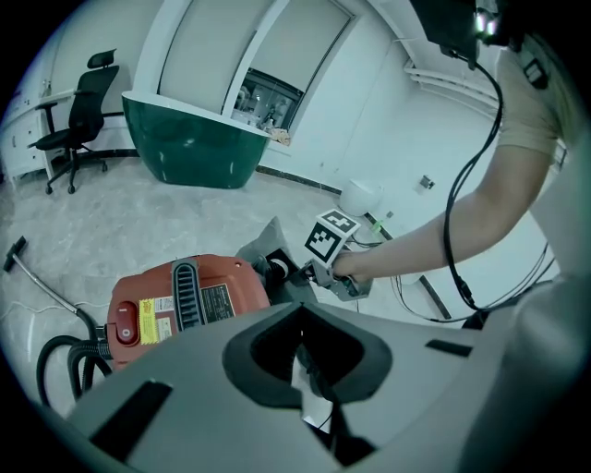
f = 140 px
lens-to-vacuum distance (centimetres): 12.8
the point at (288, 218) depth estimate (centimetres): 121.8
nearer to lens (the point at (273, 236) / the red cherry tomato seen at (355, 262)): red cherry tomato not visible
